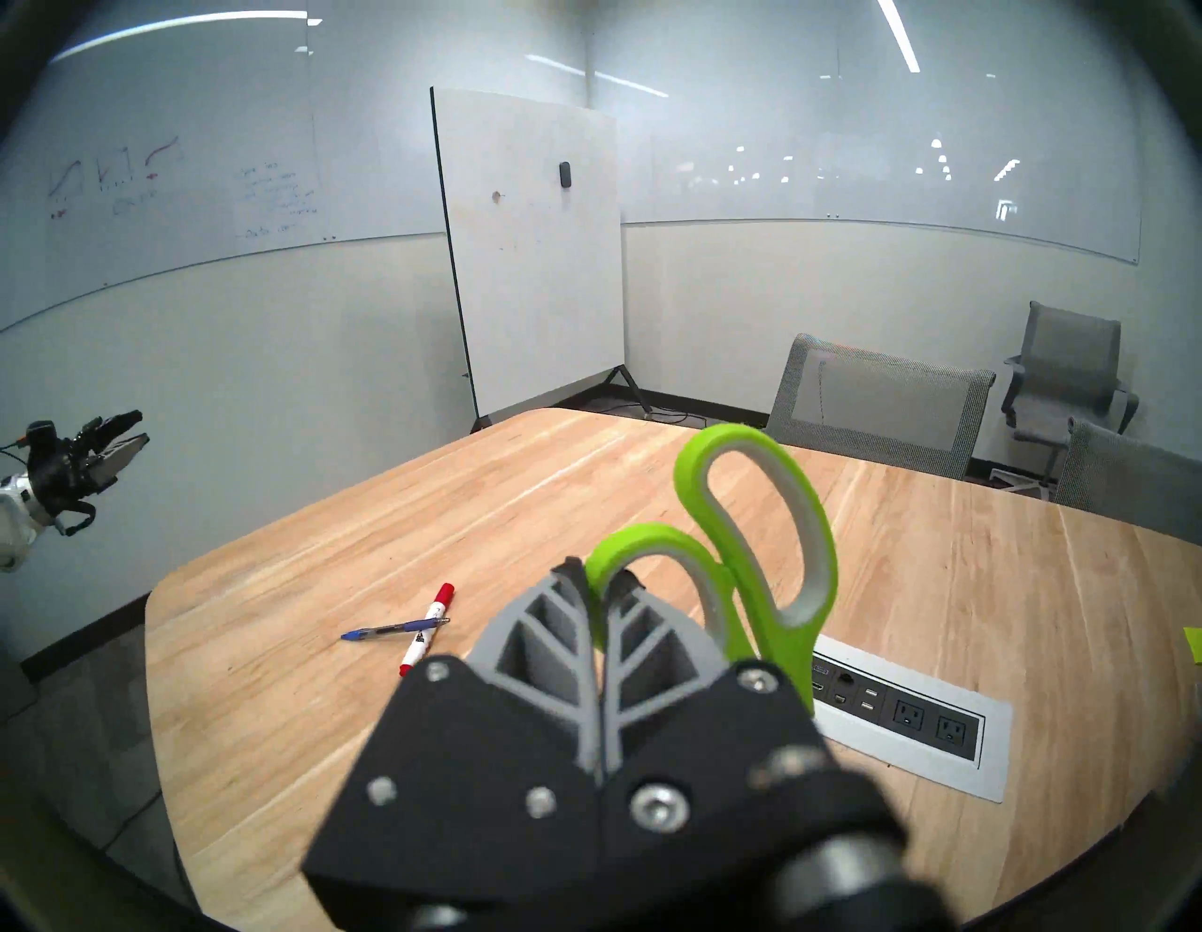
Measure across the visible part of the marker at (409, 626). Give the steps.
True size ≈ 13.0 cm
Edges: (340, 637), (449, 621)
Size in the image = √((449 − 340)² + (637 − 621)²) = 110 px
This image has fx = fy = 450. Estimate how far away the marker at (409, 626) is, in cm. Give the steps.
Distance = focal length × true size / size in the image = 450 × 13.0 / 110 = 53.2 cm
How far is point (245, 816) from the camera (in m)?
0.304
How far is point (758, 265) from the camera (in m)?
2.421
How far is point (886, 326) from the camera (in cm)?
212.3
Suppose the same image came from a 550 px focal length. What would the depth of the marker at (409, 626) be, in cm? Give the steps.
Distance = focal length × true size / size in the image = 550 × 13.0 / 110 = 65.0 cm
